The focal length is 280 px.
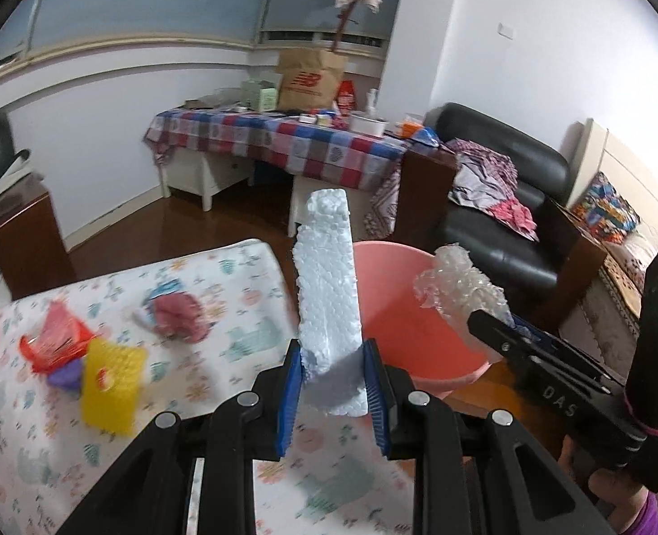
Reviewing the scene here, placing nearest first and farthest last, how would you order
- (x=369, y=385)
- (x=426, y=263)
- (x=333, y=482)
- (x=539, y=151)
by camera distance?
(x=369, y=385)
(x=333, y=482)
(x=426, y=263)
(x=539, y=151)

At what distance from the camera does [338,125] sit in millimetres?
1088

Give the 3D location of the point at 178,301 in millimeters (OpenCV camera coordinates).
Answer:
(-145, 32, 239)

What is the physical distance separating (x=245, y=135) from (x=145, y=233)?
0.686m

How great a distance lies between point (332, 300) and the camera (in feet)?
0.379

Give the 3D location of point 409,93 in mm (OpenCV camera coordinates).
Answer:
(423, -935, 1228)

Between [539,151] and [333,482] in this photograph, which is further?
[539,151]

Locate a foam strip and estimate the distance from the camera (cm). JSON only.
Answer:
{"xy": [330, 297], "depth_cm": 11.5}

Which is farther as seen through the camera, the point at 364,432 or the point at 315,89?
the point at 315,89

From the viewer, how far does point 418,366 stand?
419 millimetres

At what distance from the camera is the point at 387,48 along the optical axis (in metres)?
1.241

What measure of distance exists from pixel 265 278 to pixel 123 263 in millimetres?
1047

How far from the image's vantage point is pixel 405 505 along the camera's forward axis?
14.6 centimetres

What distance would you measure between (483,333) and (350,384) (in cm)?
10.2

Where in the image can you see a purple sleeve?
(647, 519)

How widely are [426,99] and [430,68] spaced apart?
189 mm

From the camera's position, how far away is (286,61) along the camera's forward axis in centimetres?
113.6

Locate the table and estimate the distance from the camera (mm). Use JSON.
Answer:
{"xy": [229, 324], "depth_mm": 272}

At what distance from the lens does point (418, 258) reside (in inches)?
14.94

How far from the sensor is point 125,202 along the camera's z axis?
120.3cm
